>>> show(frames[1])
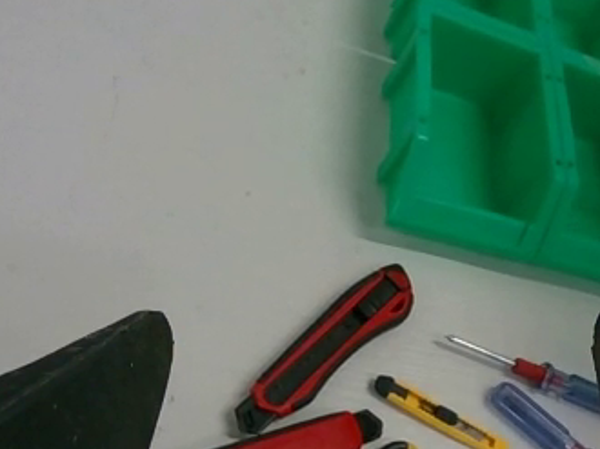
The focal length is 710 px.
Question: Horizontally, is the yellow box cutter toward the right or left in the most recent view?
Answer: right

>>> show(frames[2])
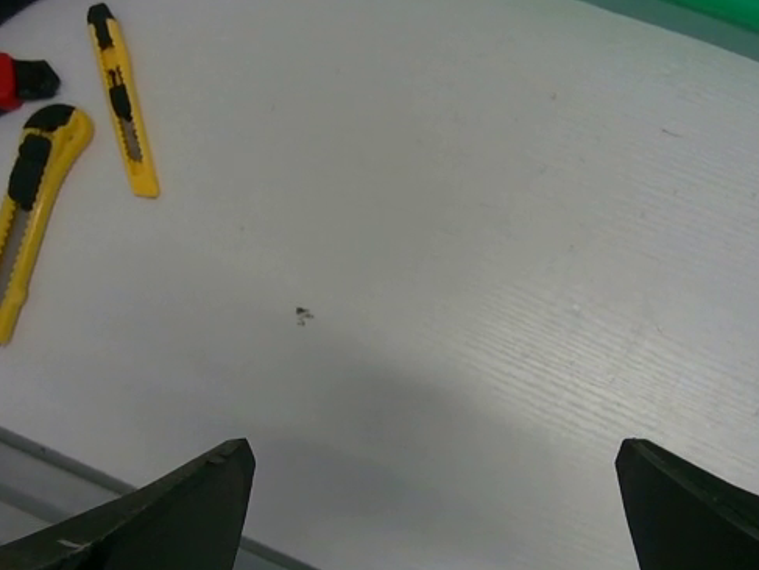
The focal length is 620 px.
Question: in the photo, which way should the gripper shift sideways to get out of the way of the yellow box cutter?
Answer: right

